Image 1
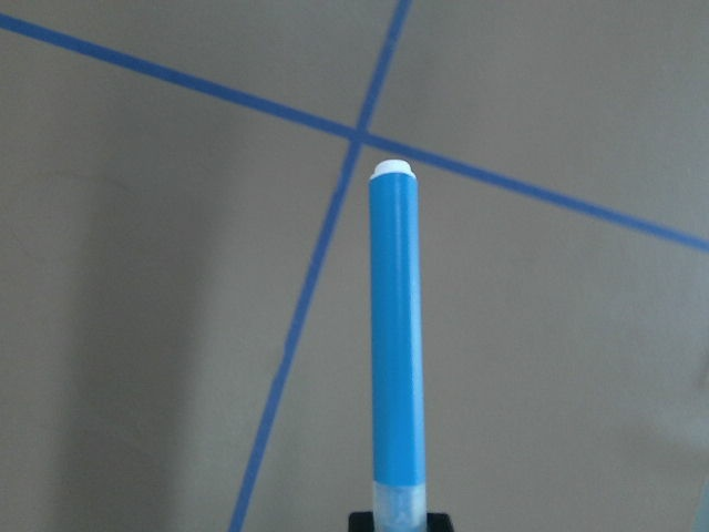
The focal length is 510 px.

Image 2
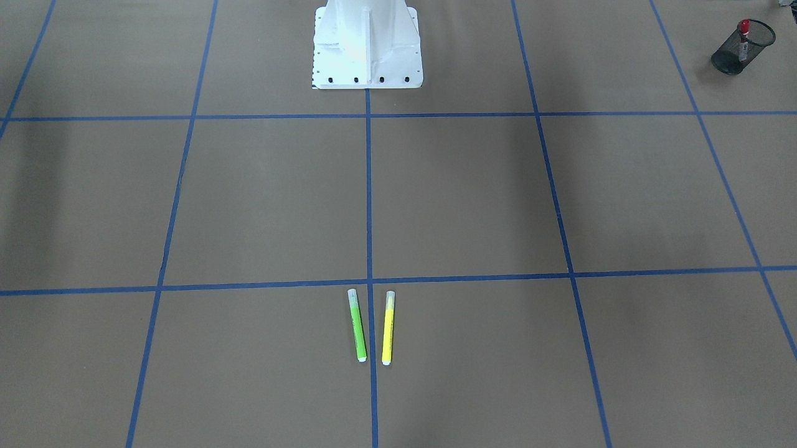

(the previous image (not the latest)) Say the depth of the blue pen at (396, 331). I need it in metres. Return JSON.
{"answer_m": 0.140}
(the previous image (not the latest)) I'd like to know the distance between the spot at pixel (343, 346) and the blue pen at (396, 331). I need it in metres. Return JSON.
{"answer_m": 0.285}
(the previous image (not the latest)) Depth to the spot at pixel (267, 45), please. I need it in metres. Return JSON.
{"answer_m": 0.395}
